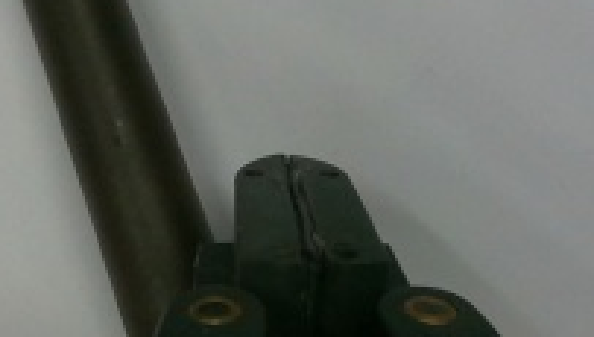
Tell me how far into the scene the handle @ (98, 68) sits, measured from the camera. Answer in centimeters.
About 9.2 cm
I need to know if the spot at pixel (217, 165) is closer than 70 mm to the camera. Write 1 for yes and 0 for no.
0
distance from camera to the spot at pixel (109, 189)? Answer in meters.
About 0.089 m
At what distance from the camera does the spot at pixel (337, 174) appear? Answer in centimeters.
About 9.4 cm
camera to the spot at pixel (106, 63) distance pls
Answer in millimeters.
About 93 mm
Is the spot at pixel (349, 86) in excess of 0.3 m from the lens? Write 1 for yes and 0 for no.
0
